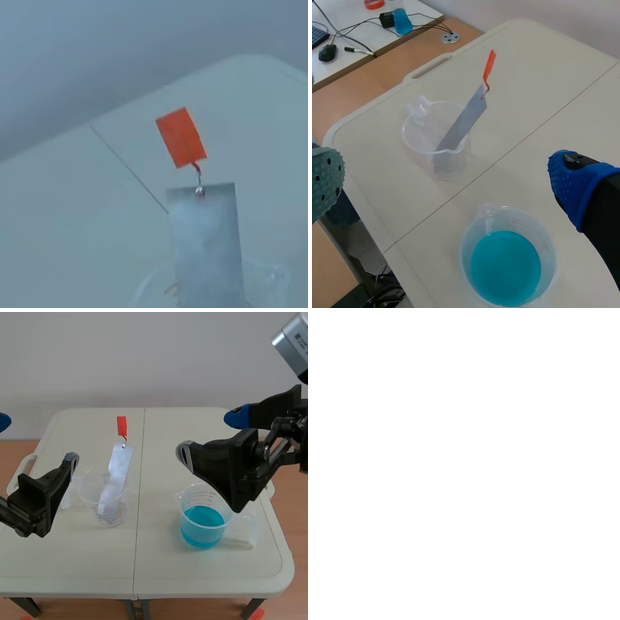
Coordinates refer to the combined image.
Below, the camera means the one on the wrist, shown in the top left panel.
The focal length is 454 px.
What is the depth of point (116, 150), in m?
0.556
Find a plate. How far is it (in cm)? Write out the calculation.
Position in the image: (207, 272)
Opposite edges: (176, 283), (242, 276)
Size in the image = sqrt((242 - 176)^2 + (283 - 276)^2) = 66 px
True size ≈ 4.3 cm
Depth = focal length * true size / size in the image = 454 * 4.3 / 66 = 29.6 cm
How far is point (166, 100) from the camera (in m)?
0.611
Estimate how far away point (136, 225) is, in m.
0.457
